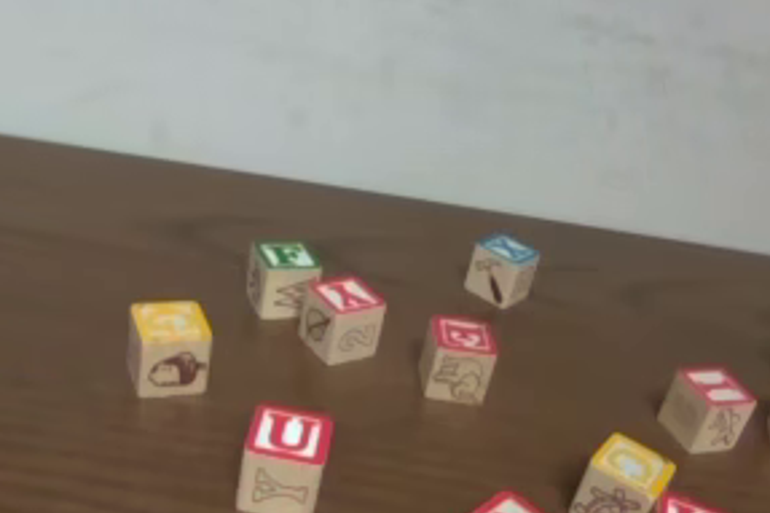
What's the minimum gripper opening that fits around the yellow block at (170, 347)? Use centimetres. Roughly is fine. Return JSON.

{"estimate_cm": 3}

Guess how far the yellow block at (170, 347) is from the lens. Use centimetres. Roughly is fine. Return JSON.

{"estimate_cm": 37}

